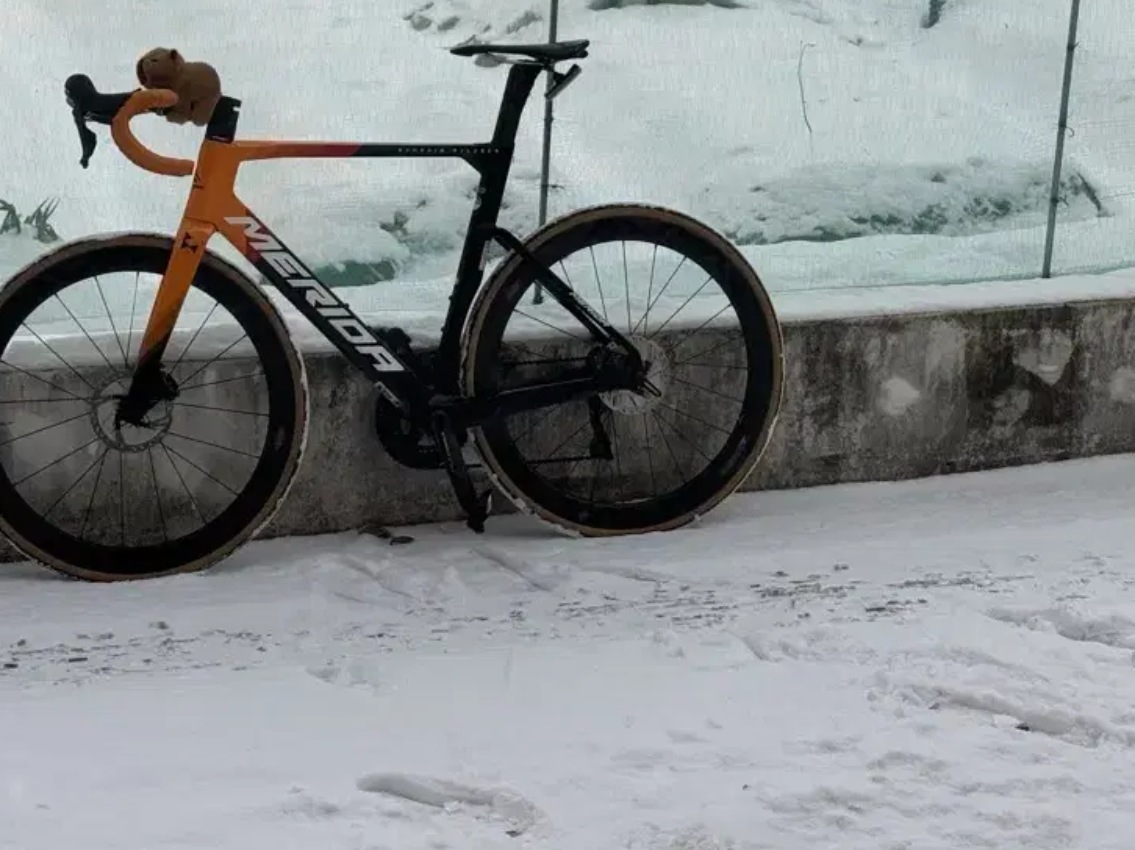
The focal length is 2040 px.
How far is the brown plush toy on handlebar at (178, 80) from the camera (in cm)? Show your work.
Edges: (137, 80), (220, 80)
Physical size ≈ 19.6 cm
Size in pixels = 220 - 137 = 83 px
Depth = focal length × physical size / size in pixels = 2040 × 19.6 / 83 = 481.7 cm
